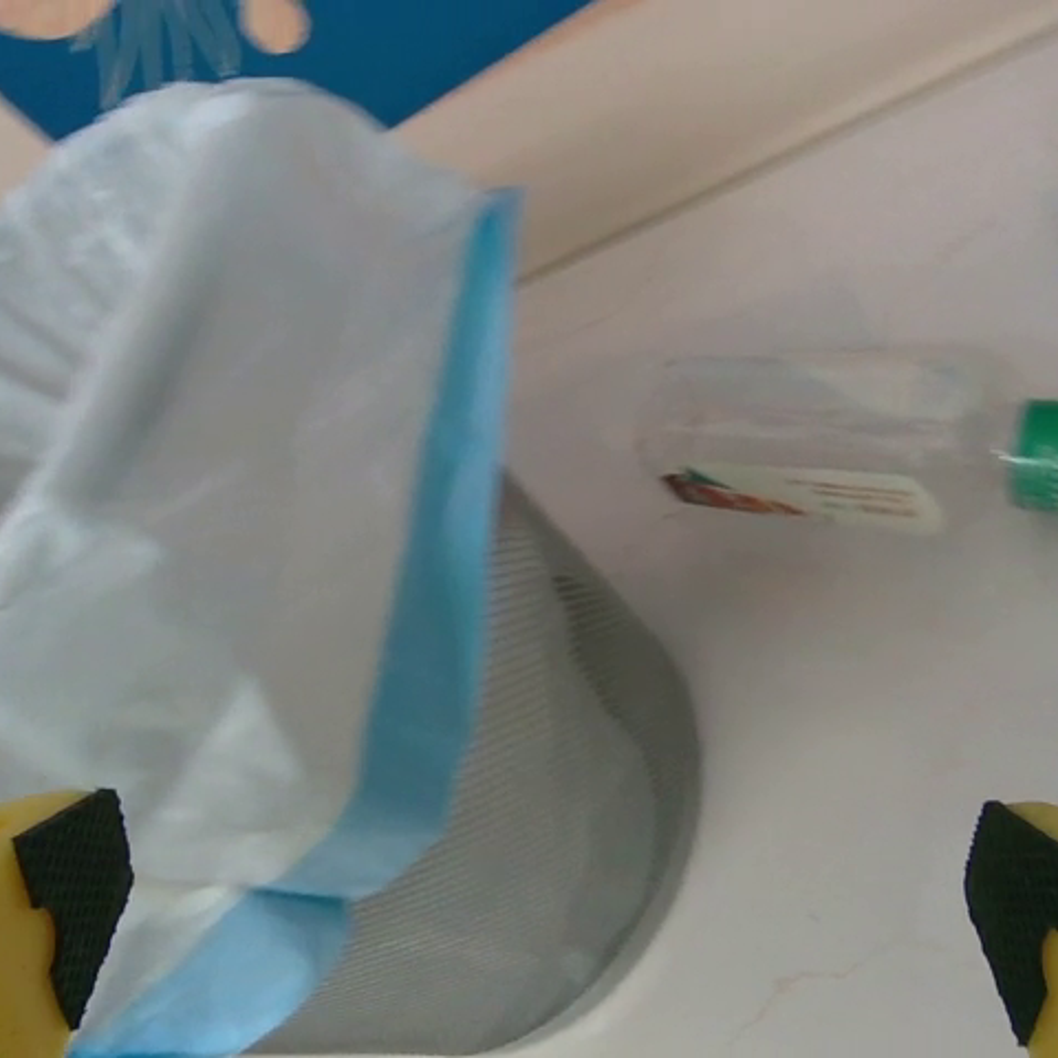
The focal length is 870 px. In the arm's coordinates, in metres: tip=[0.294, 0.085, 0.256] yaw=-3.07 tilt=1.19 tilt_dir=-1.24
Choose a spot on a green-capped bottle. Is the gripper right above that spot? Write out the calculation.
Green-capped bottle: at (827, 441)
Spot straight below the gripper: (981, 1056)
Gap right in the picture ≈ 0.009 m (as if seen from straight overhead; perspective puts the point's pixel left of the landing spot)
Gap up in the picture ≈ 0.201 m
Picture right, in the arm's axes = (cos(yaw), sin(yaw)) = (cos(-3.07), sin(-3.07)) = (-0.997, -0.072)
Picture up, in the arm's axes = (-sin(yaw), cos(yaw)) = (0.072, -0.997)
Move = gap right × picture right + gap up × picture up = 0.009 × (-0.997, -0.072) + 0.201 × (0.072, -0.997) = (0.005, -0.201) m
Target = tip + move = (0.294, 0.085) + (0.005, -0.201) = (0.299, -0.116) m
Length of the move = √(0.005² + (-0.201)²) = 0.201 m
Lined up (within 0.02 m)? 0.201 ≥ 0.02, so no
